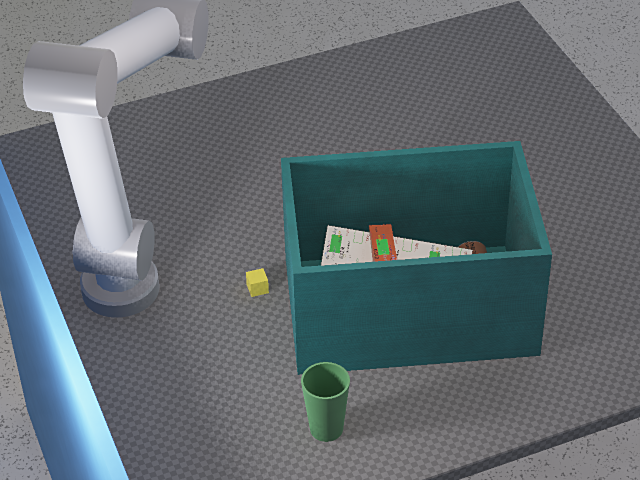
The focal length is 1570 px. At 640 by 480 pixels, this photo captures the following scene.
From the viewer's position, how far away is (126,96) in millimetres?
4151

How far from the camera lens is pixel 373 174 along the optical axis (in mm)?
2481

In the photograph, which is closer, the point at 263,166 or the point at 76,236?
the point at 76,236

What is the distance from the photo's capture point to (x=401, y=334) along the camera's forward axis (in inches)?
93.62

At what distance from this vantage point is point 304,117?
287.8 cm

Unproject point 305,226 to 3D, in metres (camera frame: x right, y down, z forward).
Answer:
(-0.024, -0.022, 2.545)

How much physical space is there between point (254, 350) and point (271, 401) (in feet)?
0.359

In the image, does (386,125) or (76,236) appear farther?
(386,125)

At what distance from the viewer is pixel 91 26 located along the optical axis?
4.383 metres

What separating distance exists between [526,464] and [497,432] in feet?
3.072

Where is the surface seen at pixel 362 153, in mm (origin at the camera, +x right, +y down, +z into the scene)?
(67, -136, 2461)

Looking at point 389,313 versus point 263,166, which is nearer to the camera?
point 389,313

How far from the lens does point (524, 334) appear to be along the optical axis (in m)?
2.402

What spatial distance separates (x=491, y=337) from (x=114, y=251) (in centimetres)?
60.0

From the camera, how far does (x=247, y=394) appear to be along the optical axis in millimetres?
2393

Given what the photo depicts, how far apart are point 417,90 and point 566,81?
28.1 centimetres

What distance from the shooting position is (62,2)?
4471 mm
